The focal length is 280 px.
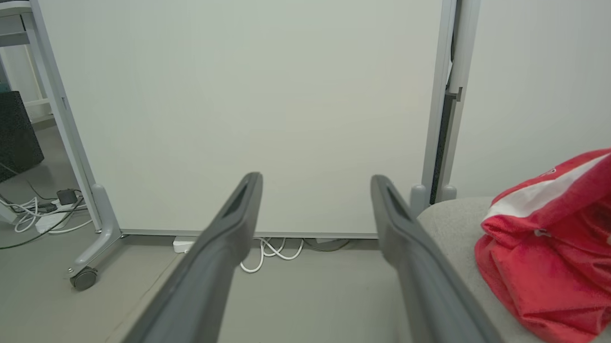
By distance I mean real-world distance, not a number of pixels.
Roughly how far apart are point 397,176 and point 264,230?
0.43 meters

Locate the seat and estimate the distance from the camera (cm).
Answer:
(455, 220), 41.3 cm

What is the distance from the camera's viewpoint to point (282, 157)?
74.9 centimetres

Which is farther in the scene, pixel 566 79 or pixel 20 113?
pixel 20 113

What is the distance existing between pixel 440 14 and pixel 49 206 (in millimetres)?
1578

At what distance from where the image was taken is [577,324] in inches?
8.39

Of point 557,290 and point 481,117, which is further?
point 481,117

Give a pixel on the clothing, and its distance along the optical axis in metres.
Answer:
[574,243], 0.231 metres

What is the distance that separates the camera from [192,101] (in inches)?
28.04

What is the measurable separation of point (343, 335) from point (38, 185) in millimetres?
1845

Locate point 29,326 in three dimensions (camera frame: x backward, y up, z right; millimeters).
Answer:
(-675, -390, -692)

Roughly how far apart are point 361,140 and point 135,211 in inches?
28.78

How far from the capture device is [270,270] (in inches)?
32.35

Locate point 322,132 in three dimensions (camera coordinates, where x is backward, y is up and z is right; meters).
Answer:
(-0.707, 0.100, 0.044)

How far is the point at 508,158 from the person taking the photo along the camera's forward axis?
67.7cm

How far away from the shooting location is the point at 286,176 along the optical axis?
0.77 metres

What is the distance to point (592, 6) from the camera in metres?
0.51

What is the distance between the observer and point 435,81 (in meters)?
0.62

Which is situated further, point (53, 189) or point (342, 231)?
point (53, 189)
